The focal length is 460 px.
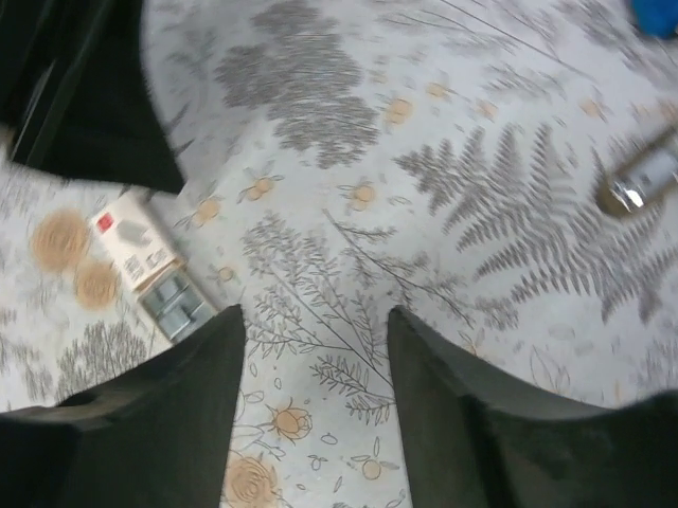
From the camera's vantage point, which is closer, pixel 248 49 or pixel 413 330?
pixel 413 330

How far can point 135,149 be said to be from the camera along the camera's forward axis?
21.8cm

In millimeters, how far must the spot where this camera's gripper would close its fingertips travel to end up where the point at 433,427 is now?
61

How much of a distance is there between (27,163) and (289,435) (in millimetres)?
177

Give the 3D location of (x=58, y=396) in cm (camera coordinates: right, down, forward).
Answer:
(-16.2, 8.3, 25.5)

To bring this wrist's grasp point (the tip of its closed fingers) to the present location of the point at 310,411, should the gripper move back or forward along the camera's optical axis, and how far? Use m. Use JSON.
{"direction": "forward", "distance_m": 0.093}

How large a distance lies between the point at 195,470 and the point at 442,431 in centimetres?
5.3

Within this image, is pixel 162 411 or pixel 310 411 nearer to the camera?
pixel 162 411

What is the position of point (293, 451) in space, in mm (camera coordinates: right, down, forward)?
(-24, 103, 237)

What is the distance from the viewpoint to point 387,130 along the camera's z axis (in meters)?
0.279

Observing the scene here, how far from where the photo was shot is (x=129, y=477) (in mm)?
63

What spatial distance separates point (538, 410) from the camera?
0.068 meters

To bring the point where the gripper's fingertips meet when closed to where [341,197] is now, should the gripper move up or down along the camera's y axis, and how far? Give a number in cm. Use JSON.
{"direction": "up", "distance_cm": 5.3}

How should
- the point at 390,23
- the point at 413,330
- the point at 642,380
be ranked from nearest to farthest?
the point at 413,330 → the point at 642,380 → the point at 390,23

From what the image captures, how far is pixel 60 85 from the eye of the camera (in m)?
0.169

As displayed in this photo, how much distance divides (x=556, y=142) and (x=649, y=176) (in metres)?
0.050

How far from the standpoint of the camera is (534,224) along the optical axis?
0.844 feet

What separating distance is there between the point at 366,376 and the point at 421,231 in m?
0.086

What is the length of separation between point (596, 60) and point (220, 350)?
282 mm

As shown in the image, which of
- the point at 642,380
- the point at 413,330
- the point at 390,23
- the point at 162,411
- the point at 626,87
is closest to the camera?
the point at 162,411

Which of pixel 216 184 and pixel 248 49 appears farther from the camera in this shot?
pixel 248 49

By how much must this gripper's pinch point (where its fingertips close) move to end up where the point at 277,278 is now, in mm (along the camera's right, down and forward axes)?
(-28, -6, 113)

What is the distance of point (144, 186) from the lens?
23.5cm

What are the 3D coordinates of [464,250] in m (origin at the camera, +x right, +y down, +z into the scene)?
(0.069, -0.002, 0.257)

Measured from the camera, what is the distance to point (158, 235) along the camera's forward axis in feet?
0.844

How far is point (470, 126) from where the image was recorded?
0.276 metres
